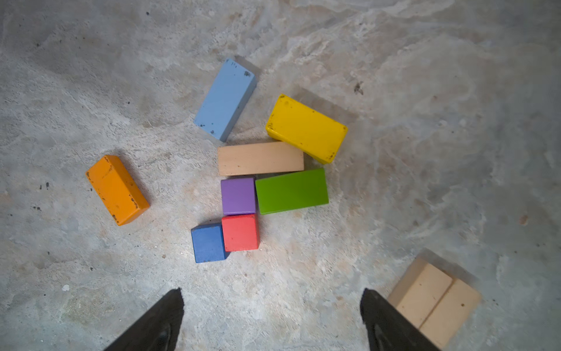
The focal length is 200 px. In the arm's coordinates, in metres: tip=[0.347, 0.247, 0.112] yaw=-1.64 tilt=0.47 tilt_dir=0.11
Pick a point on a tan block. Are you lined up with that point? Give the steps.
Tan block: pixel (267, 157)
Spot straight below the gripper: (278, 244)
Gap right in the image ≈ -0.007 m
Gap up in the image ≈ 0.076 m
Image right, in the arm's axes = (cos(yaw), sin(yaw)) = (cos(-1.64), sin(-1.64)) = (-0.069, -0.998)
Image up, in the arm's axes = (-sin(yaw), cos(yaw)) = (0.998, -0.069)
Move = gap right × image right + gap up × image up = -0.007 × (-0.069, -0.998) + 0.076 × (0.998, -0.069) = (0.076, 0.002) m
Target = tip + move = (0.347, 0.247) + (0.076, 0.002) = (0.423, 0.249) m
Length of the move = √(0.076² + 0.002²) = 0.076 m
Lined up (within 0.02 m)? 0.076 ≥ 0.02, so no
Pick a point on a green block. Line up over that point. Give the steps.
Green block: pixel (289, 192)
Spot straight below the gripper: (278, 244)
Gap right in the image ≈ 0.011 m
Gap up in the image ≈ 0.048 m
Image right, in the arm's axes = (cos(yaw), sin(yaw)) = (cos(-1.64), sin(-1.64)) = (-0.069, -0.998)
Image up, in the arm's axes = (-sin(yaw), cos(yaw)) = (0.998, -0.069)
Move = gap right × image right + gap up × image up = 0.011 × (-0.069, -0.998) + 0.048 × (0.998, -0.069) = (0.047, -0.014) m
Target = tip + move = (0.347, 0.247) + (0.047, -0.014) = (0.394, 0.233) m
Length of the move = √(0.047² + (-0.014)²) = 0.049 m
Already lined up (within 0.02 m)? 0.049 ≥ 0.02, so no
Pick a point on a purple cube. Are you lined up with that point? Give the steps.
Purple cube: pixel (238, 189)
Spot straight below the gripper: (278, 244)
Gap right in the image ≈ -0.034 m
Gap up in the image ≈ 0.050 m
Image right, in the arm's axes = (cos(yaw), sin(yaw)) = (cos(-1.64), sin(-1.64)) = (-0.069, -0.998)
Image up, in the arm's axes = (-sin(yaw), cos(yaw)) = (0.998, -0.069)
Move = gap right × image right + gap up × image up = -0.034 × (-0.069, -0.998) + 0.050 × (0.998, -0.069) = (0.052, 0.030) m
Target = tip + move = (0.347, 0.247) + (0.052, 0.030) = (0.399, 0.277) m
Length of the move = √(0.052² + 0.030²) = 0.060 m
Lined up (within 0.02 m)? 0.060 ≥ 0.02, so no
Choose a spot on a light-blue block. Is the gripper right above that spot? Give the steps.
Light-blue block: pixel (234, 83)
Spot straight below the gripper: (278, 244)
Gap right in the image ≈ -0.035 m
Gap up in the image ≈ 0.135 m
Image right, in the arm's axes = (cos(yaw), sin(yaw)) = (cos(-1.64), sin(-1.64)) = (-0.069, -0.998)
Image up, in the arm's axes = (-sin(yaw), cos(yaw)) = (0.998, -0.069)
Move = gap right × image right + gap up × image up = -0.035 × (-0.069, -0.998) + 0.135 × (0.998, -0.069) = (0.137, 0.026) m
Target = tip + move = (0.347, 0.247) + (0.137, 0.026) = (0.484, 0.273) m
Length of the move = √(0.137² + 0.026²) = 0.139 m
Lined up (within 0.02 m)? 0.139 ≥ 0.02, so no
